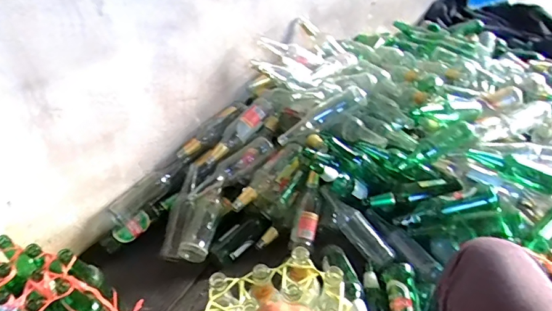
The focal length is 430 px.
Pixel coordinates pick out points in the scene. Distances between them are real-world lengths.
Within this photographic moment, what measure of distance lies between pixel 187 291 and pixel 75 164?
418 mm

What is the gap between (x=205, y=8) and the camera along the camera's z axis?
109.4 centimetres

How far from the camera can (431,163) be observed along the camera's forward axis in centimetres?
123.4

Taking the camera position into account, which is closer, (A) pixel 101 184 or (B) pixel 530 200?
(A) pixel 101 184

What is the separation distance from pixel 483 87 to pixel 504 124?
247 millimetres

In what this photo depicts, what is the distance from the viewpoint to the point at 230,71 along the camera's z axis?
1265 mm

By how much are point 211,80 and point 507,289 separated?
910 millimetres

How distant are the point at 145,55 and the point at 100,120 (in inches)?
7.30

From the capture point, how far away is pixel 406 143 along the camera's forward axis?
3.845 feet

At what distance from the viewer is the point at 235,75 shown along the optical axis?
1286mm

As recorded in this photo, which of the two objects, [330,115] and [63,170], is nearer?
[63,170]

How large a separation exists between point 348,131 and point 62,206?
2.471ft

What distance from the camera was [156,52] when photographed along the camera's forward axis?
1047mm

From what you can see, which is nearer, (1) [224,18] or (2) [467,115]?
(1) [224,18]

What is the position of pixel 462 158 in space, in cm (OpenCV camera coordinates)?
(51.9, 0.8, 119.1)

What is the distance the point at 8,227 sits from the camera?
927 millimetres

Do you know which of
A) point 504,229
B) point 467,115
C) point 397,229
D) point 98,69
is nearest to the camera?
point 98,69

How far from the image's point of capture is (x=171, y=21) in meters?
1.030

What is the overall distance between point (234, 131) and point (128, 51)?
1.262ft

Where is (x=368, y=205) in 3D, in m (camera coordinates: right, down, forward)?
(0.252, 0.137, 1.169)

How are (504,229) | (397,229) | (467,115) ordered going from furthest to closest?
(467,115) → (397,229) → (504,229)

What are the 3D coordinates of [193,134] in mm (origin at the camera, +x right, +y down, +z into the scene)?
(-242, -63, 1259)

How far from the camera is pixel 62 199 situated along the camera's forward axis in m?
1.016
